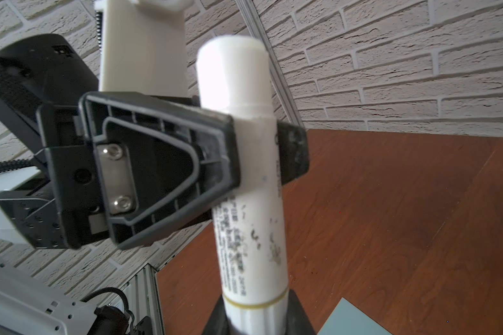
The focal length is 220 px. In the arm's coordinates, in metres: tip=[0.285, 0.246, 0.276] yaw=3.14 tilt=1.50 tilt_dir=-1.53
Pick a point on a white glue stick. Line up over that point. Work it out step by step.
White glue stick: pixel (233, 58)
Where the gripper would land: (253, 302)
Gap right in the picture ≈ 0.040 m, ignoring height (the point only appears left of the landing spot because of the viewpoint)
Gap up in the picture ≈ 0.010 m
Picture right, in the arm's axes = (cos(yaw), sin(yaw)) = (cos(3.14), sin(3.14)) = (-1.000, 0.002)
Picture up, in the arm's axes = (-sin(yaw), cos(yaw)) = (-0.002, -1.000)
Move = gap right · picture right + gap up · picture up = 0.040 · (-1.000, 0.002) + 0.010 · (-0.002, -1.000) = (-0.040, -0.010) m
New position = tip + move = (0.285, 0.246) + (-0.040, -0.010) = (0.245, 0.236) m
Length of the move = √((-0.040)² + (-0.010)²) = 0.041 m
Lined up before moving (within 0.02 m)? 0.041 ≥ 0.02, so no
